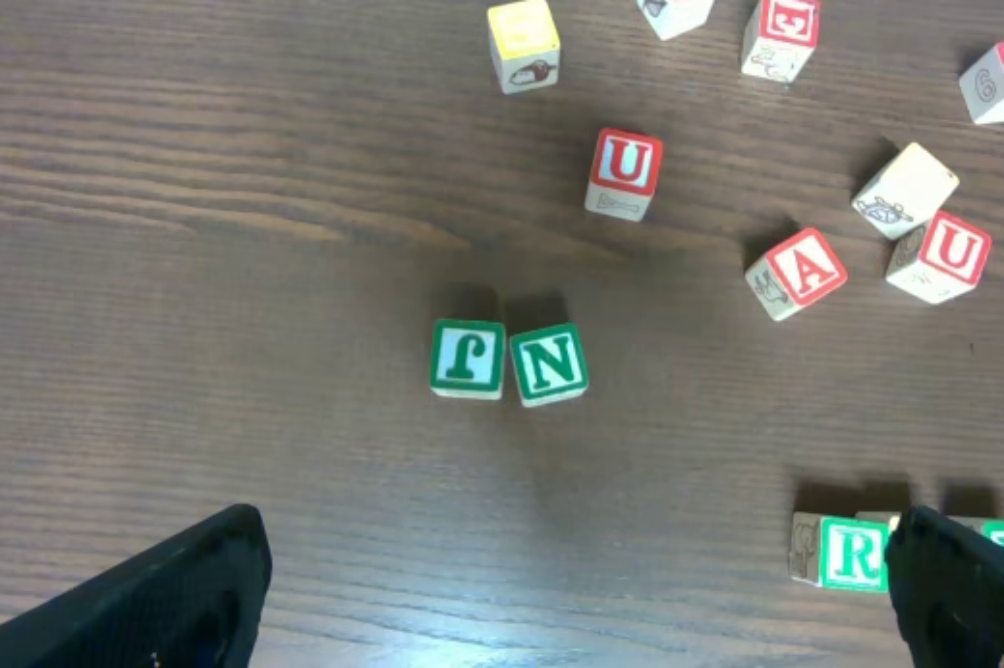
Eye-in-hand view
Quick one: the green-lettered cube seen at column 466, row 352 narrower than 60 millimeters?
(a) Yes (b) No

(a)

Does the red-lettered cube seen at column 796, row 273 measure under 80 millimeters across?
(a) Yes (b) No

(a)

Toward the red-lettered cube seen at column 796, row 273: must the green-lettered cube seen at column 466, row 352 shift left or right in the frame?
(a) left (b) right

(b)

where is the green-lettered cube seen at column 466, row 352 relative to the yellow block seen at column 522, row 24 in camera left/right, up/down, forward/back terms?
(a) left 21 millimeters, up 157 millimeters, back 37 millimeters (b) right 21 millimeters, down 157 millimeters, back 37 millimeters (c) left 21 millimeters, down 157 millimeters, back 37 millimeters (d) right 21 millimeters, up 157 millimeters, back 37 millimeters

(c)

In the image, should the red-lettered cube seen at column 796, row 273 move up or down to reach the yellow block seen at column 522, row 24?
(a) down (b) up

(b)

